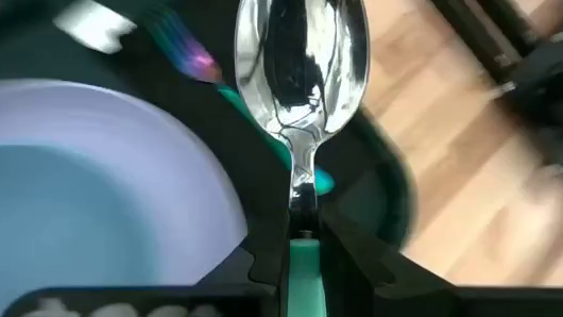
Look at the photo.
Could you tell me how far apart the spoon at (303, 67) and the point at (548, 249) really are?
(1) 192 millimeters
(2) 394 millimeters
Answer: 2
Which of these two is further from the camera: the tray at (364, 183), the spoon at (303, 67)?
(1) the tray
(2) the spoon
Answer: 1
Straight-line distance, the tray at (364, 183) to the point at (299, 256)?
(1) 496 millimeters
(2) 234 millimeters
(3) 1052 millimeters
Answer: 2
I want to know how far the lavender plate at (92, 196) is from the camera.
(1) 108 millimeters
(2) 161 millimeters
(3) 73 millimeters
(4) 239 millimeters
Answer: 4
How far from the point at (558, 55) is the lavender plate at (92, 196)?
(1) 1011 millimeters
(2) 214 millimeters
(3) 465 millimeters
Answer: 3
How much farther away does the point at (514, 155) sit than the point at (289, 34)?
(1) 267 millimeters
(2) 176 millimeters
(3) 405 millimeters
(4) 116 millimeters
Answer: 1
